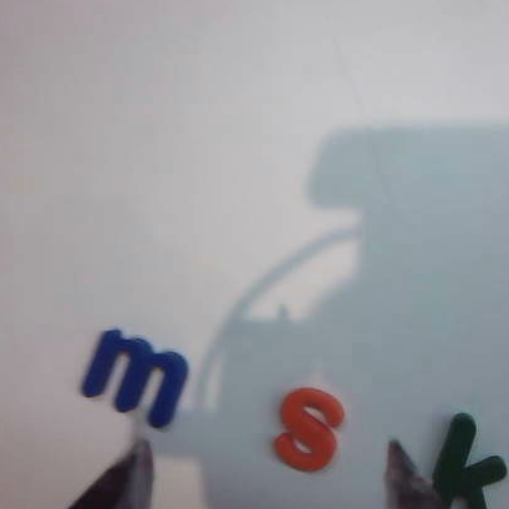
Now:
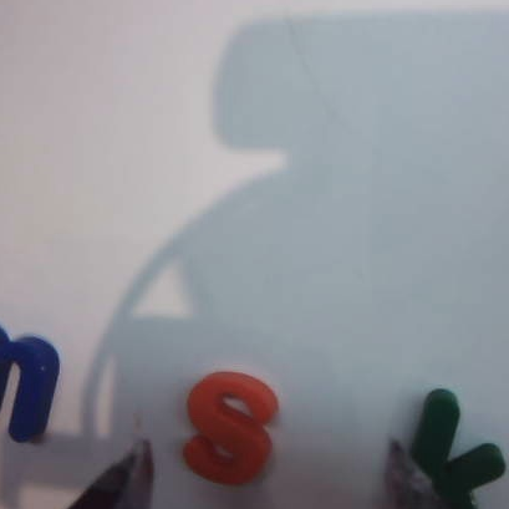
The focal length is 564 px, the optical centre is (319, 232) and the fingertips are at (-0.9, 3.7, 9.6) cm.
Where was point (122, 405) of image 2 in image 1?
[228, 400]
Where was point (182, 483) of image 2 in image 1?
[270, 468]
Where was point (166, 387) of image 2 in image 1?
[264, 394]
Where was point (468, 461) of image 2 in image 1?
[480, 467]
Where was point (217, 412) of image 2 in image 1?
[301, 417]
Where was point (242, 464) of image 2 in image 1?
[316, 457]
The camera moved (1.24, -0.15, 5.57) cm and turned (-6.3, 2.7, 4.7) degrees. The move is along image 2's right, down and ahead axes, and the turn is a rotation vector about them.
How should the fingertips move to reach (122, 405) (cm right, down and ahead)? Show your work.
In image 1: (228, 400)
Lens distortion: small
Corrected for the turn = (228, 400) rotated by (6.3, -2.7, -4.7) degrees = (215, 343)
Disparity in x = 215 - 122 = 93 px
Pixels from centre = 215 - 319 = -104 px
Depth = (focal length * move right - pixels from centre * move ahead) / disparity = (564 * 1.24 - (-104) * 5.57) / 93 = (699.36 - (-579.28)) / 93 = 1278.64 / 93 = 13.7 cm
Right of the camera = (x - centre x) * depth / focal length = (122 - 319) * 13.7 / 564 = -4.8 cm
Down from the camera = (y - centre y) * depth / focal length = (405 - 232) * 13.7 / 564 = 4.2 cm
From the fingertips = (right, down, depth) - fingertips = (-4.8, 4.2, 13.7) - (-0.9, 3.7, 9.6) = (-3.9, 0.5, 4.1) cm
If I closed now, would that point be between the fingertips? no
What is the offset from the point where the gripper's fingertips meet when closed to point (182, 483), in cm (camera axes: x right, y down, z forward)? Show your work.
In image 1: (270, 468)
Lens distortion: small
Corrected for the turn = (270, 468) rotated by (6.3, -2.7, -4.7) degrees = (262, 403)
Disparity in x = 262 - 182 = 80 px
Pixels from centre = 262 - 319 = -57 px
Depth = (focal length * move right - pixels from centre * move ahead) / disparity = (564 * 1.24 - (-57) * 5.57) / 80 = (699.36 - (-317.49)) / 80 = 1016.85 / 80 = 12.7 cm
Right of the camera = (x - centre x) * depth / focal length = (182 - 319) * 12.7 / 564 = -3.1 cm
Down from the camera = (y - centre y) * depth / focal length = (483 - 232) * 12.7 / 564 = 5.7 cm
From the fingertips = (right, down, depth) - fingertips = (-3.1, 5.7, 12.7) - (-0.9, 3.7, 9.6) = (-2.2, 2.0, 3.1) cm
If I closed now, would that point be between the fingertips? no
